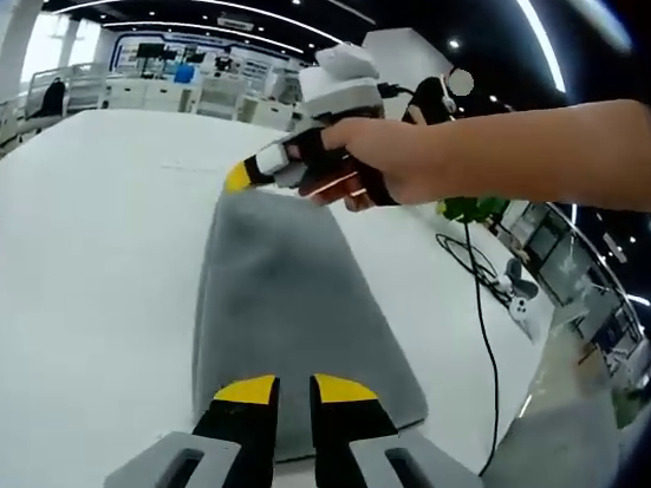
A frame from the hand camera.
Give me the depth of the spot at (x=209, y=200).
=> 13.3 in
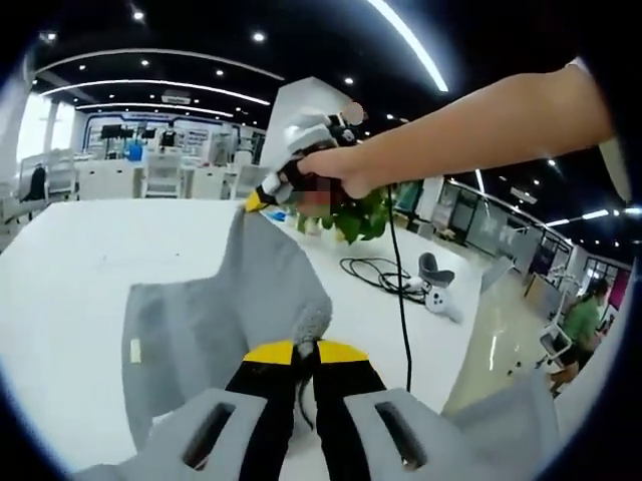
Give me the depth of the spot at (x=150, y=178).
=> 74.0 in
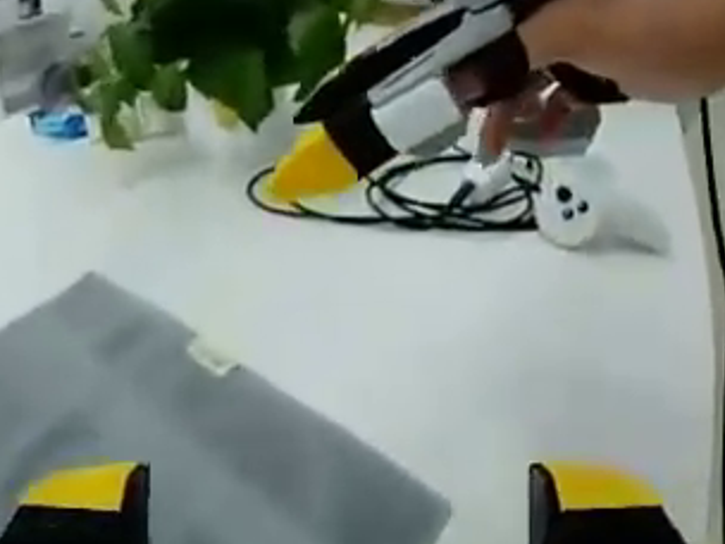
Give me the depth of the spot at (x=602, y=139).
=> 27.0 in
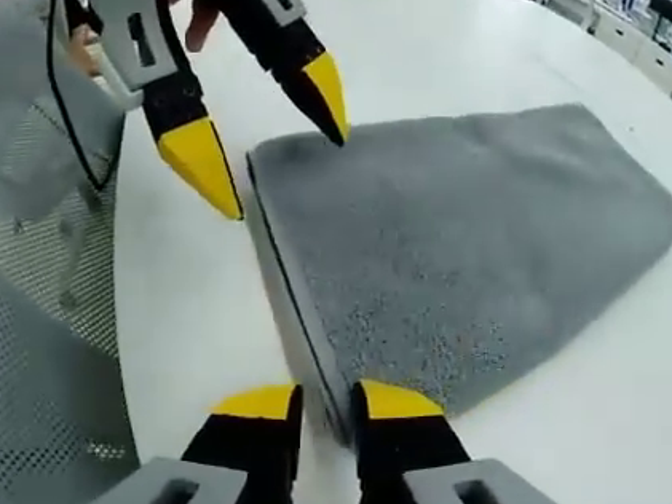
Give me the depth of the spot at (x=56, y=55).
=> 7.2 in
